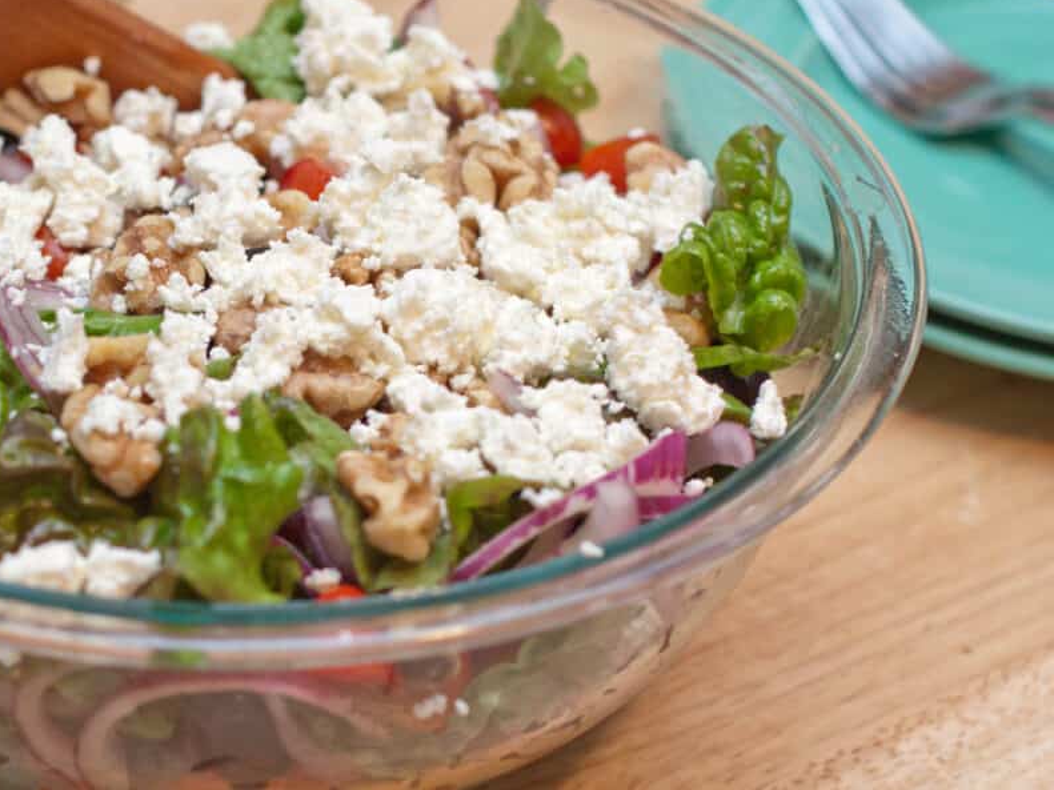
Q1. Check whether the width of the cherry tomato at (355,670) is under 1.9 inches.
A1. yep

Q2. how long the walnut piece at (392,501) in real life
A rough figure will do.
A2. 1 inch

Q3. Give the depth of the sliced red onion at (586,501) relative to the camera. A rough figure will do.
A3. 19 inches

